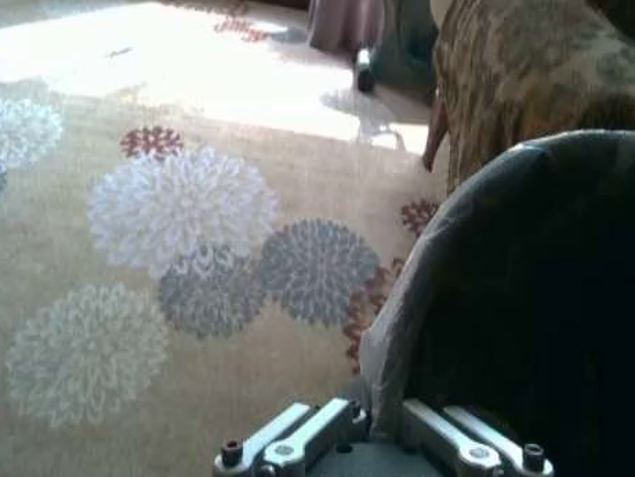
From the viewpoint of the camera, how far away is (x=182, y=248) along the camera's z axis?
43.68 inches

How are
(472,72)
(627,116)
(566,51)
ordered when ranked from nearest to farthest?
(627,116) → (566,51) → (472,72)

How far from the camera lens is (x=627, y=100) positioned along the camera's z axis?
54.5cm

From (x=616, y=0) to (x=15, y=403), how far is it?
59.15 inches

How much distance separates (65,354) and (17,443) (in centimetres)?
16.2

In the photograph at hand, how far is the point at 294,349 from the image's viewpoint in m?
1.037

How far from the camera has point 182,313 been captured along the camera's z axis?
106.8 cm

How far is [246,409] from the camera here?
96.7 centimetres

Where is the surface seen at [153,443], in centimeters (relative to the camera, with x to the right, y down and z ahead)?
(-31.8, 30.1, 89.7)

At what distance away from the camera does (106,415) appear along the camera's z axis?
0.923 m

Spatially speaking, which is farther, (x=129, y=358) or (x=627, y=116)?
(x=129, y=358)

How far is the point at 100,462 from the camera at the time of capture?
33.79 inches

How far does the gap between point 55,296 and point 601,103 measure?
41.83 inches

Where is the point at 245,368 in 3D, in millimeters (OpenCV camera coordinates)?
(-161, 220, 1027)

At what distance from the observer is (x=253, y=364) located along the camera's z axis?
3.395 feet

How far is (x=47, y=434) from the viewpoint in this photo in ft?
2.887

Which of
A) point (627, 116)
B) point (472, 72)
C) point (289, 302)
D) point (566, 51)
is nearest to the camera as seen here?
point (627, 116)

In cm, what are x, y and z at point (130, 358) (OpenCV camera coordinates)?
(-40.7, 19.7, 100.7)

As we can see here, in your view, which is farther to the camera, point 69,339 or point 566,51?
point 69,339

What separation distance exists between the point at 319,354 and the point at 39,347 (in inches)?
23.36

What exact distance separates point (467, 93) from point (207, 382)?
0.721m

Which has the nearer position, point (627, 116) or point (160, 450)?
point (627, 116)

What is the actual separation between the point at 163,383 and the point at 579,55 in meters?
0.910
